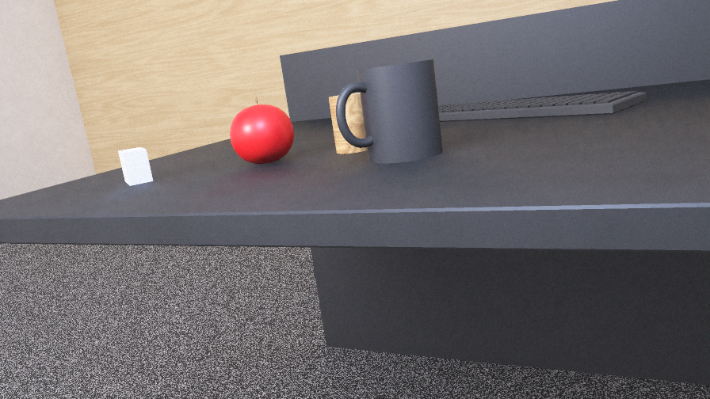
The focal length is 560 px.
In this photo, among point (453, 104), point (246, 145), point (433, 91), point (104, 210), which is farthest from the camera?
point (453, 104)

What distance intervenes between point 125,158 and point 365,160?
297mm

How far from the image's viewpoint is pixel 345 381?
1340mm

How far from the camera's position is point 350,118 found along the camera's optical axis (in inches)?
27.28

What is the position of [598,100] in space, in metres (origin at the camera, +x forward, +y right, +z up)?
(0.760, 0.333, 0.136)

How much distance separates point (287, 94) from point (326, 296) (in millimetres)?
537

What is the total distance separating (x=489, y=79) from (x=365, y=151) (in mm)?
567

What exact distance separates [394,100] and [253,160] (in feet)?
0.70

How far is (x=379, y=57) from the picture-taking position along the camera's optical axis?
4.097ft

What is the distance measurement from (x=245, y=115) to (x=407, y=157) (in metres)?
0.22

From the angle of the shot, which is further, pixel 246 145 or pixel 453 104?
pixel 453 104

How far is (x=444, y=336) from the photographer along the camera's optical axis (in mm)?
1364

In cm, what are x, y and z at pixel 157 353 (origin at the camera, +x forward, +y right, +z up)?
(162.5, -57.8, -45.1)

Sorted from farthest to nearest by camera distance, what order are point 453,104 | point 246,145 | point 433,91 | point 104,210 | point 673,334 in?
1. point 673,334
2. point 453,104
3. point 246,145
4. point 433,91
5. point 104,210

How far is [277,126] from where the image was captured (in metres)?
0.68

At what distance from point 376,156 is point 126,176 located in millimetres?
329

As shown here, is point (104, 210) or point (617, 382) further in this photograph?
point (617, 382)

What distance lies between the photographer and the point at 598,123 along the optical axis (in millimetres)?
662

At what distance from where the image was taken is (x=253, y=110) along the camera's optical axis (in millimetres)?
685

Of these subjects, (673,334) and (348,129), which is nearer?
(348,129)

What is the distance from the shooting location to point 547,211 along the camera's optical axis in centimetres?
35.2

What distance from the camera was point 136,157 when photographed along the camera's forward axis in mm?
686

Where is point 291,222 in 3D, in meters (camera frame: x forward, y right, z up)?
(0.436, -0.050, -0.018)
